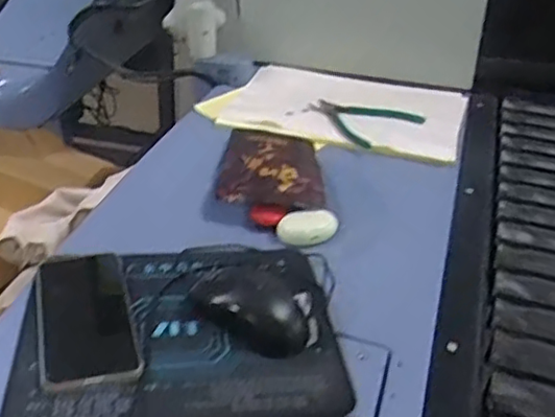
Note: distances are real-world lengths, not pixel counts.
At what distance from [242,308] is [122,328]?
0.10 metres

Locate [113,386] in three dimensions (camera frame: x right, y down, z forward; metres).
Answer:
(-0.122, 0.131, 0.475)

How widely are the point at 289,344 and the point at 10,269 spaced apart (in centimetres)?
60.4

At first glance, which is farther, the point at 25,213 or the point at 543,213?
the point at 25,213

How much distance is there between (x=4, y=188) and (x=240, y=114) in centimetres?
55.9

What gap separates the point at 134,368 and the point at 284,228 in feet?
0.88

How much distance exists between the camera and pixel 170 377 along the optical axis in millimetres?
489

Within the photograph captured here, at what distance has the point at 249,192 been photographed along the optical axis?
2.378 feet

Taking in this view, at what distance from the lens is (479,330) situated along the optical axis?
1.836 ft

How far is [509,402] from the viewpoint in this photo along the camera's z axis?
50.5cm

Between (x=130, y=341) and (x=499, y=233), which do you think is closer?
(x=130, y=341)

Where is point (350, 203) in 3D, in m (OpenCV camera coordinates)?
(0.078, -0.005, 0.735)

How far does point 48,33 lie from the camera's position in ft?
4.62

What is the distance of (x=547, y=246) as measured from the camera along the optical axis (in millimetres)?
681

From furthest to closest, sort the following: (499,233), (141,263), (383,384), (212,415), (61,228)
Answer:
1. (61,228)
2. (499,233)
3. (141,263)
4. (383,384)
5. (212,415)

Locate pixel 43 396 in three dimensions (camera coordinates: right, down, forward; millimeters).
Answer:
(-170, 137, 462)

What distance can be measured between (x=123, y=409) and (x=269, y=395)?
0.348ft

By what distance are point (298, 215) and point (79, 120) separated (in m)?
1.97

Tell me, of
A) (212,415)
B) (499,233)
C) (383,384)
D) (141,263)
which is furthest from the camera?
(499,233)

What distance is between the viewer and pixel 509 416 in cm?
49.2

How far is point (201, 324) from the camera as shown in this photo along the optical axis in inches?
21.02

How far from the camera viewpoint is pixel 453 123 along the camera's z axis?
0.87m

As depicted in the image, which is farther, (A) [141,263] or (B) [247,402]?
(A) [141,263]
